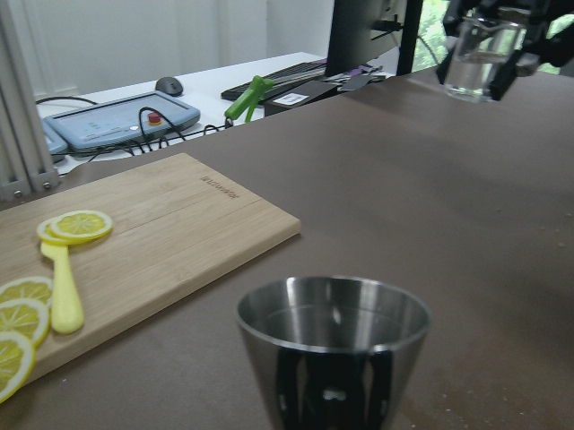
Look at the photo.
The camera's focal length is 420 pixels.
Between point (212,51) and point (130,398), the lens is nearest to point (130,398).
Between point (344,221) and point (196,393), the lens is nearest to point (196,393).
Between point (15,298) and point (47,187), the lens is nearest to point (15,298).
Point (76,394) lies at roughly 29.5 centimetres from the camera.
